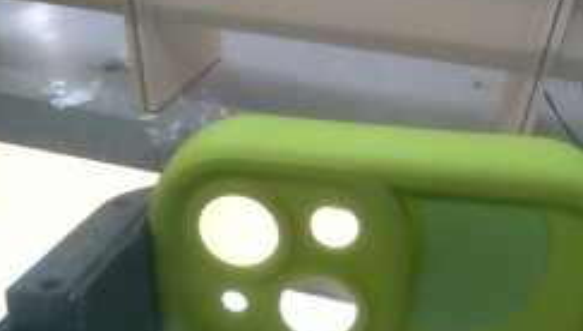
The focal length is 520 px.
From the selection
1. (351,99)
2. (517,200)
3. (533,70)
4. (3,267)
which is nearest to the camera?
(517,200)

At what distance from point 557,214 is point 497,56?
146.4 cm

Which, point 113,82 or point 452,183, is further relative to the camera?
point 113,82

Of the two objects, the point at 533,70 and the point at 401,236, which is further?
the point at 533,70

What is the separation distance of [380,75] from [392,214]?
212.3 centimetres

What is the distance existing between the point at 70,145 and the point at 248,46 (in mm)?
979

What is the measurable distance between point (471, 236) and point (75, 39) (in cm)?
253.3

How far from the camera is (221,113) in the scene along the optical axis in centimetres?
180.9

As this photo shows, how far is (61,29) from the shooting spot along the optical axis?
2.441 metres

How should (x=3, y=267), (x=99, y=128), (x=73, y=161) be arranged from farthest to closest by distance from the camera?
1. (x=99, y=128)
2. (x=73, y=161)
3. (x=3, y=267)

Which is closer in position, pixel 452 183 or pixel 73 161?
pixel 452 183

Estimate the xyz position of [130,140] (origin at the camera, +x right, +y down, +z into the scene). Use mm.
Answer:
(-490, -76, 1641)

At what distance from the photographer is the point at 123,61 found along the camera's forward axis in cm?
216.0

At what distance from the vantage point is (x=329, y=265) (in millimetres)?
81

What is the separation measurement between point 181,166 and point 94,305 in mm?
23

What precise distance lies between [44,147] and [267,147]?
169.1 centimetres

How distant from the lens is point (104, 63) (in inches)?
83.73

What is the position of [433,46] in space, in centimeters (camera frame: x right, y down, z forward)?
(39.8, -33.2, 144.6)

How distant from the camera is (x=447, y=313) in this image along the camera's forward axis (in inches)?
3.19

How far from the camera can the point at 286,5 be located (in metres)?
1.495

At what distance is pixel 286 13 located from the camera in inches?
59.36

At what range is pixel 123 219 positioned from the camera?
84 millimetres

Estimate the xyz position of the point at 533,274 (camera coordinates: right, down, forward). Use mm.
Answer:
(37, 17, 77)
